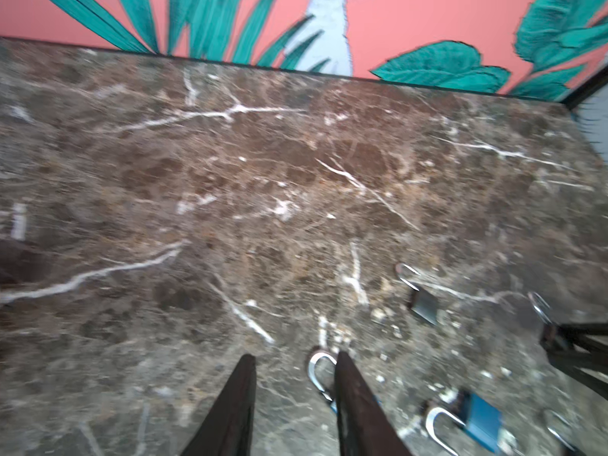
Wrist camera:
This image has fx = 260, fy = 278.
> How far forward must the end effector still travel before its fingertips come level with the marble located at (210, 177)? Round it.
~25cm
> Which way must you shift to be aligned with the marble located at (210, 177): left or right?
Left
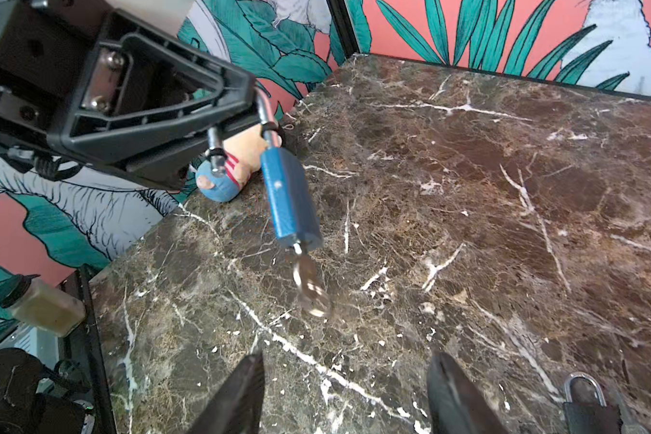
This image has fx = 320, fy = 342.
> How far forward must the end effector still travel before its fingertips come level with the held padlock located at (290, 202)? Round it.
~4cm
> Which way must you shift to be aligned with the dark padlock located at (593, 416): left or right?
Right
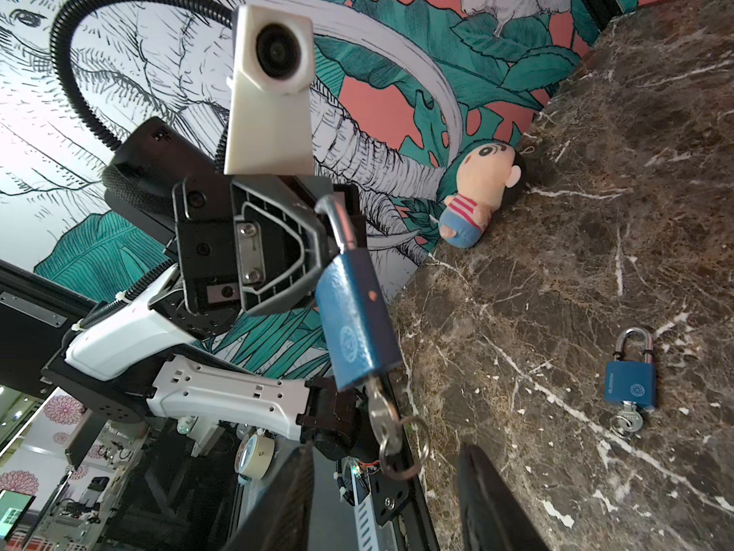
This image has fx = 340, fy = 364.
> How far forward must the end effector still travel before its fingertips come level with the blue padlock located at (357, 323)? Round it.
~2cm
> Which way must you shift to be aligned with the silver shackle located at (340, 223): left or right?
Left
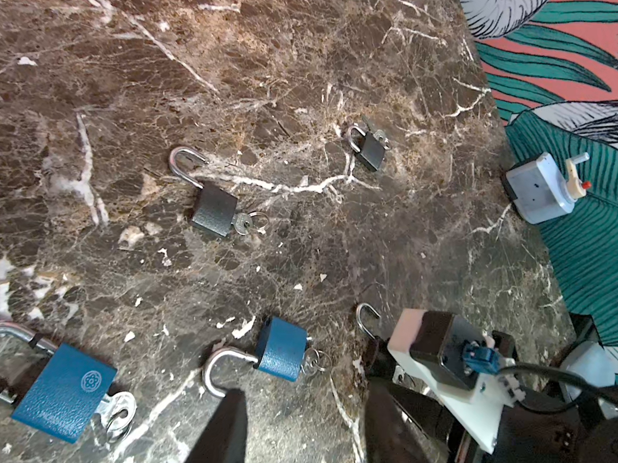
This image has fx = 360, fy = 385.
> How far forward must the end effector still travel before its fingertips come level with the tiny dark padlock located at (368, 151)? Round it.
~30cm
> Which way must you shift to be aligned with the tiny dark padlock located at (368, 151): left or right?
Right
